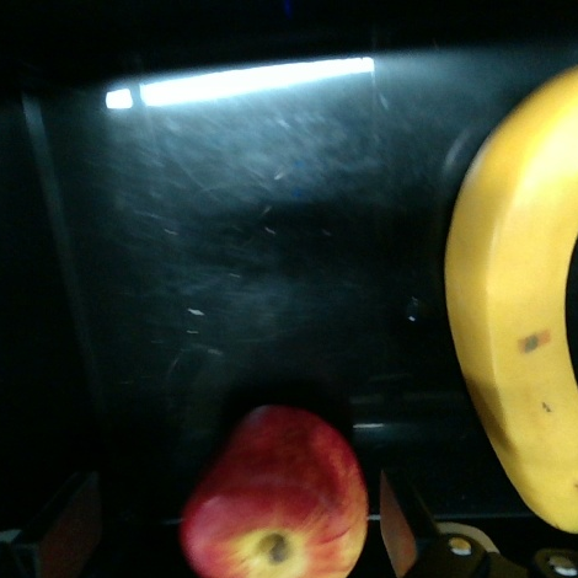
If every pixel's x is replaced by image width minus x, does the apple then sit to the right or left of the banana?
Right.
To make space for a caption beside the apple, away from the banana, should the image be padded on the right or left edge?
Left.
